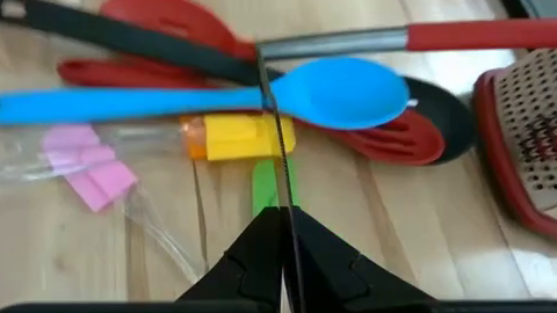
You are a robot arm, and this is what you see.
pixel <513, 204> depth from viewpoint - 0.298 m
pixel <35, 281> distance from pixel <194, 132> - 0.123 m
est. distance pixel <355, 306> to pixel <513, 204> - 0.295 m
